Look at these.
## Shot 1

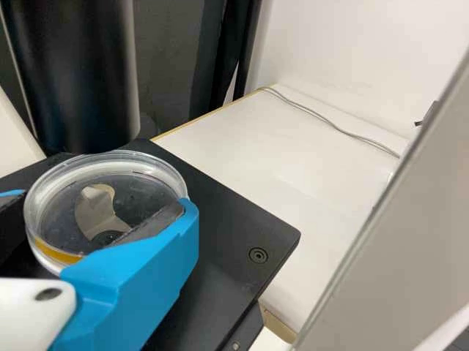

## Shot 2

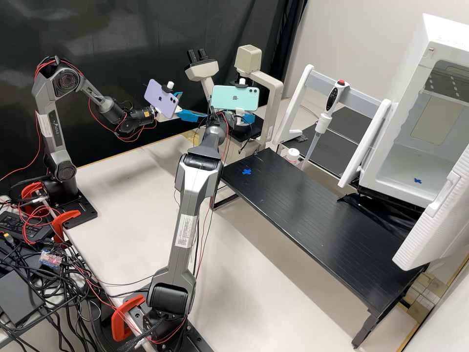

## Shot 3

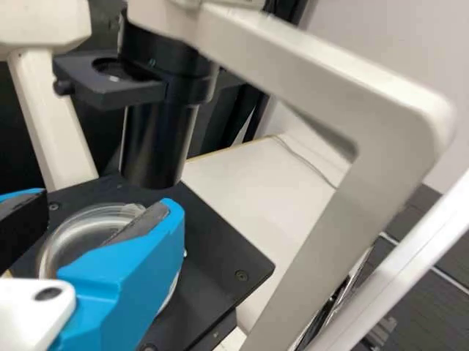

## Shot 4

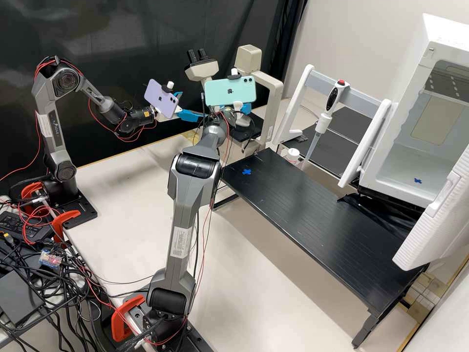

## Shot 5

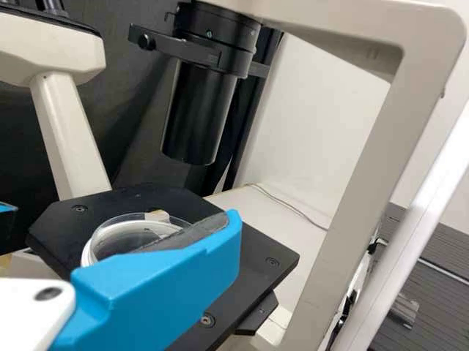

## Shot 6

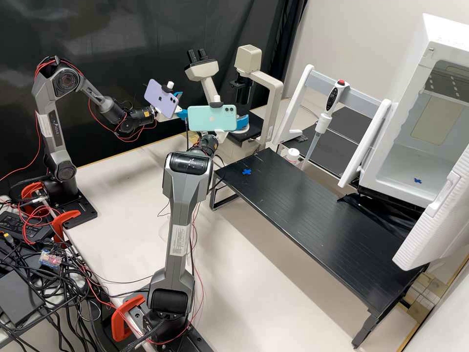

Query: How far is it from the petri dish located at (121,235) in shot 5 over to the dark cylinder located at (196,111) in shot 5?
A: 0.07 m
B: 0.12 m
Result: B
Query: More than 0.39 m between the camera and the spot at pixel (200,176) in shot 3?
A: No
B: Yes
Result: B
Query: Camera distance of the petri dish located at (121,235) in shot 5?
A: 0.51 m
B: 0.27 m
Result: B
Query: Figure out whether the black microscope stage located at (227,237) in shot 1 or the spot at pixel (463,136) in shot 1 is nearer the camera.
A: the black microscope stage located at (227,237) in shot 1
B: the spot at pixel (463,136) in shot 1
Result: B
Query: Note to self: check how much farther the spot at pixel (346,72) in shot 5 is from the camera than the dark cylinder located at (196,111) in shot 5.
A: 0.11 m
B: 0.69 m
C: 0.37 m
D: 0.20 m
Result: B
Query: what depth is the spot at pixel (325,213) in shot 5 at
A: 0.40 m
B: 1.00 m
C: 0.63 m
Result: B
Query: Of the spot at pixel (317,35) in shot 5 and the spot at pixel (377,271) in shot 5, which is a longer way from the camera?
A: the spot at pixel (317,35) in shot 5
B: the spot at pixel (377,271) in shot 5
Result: B
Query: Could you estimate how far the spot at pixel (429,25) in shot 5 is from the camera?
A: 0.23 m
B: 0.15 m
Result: B
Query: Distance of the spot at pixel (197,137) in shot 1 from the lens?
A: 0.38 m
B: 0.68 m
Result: B
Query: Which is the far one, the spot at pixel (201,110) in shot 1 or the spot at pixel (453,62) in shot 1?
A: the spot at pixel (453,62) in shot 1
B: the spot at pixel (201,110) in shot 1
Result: B
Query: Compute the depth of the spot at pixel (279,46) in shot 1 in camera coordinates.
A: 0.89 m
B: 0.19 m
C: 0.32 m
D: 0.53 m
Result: A
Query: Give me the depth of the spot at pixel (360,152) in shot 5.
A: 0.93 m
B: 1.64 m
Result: A
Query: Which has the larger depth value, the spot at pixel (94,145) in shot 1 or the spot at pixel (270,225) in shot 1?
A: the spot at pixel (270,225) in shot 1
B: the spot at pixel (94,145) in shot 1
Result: A
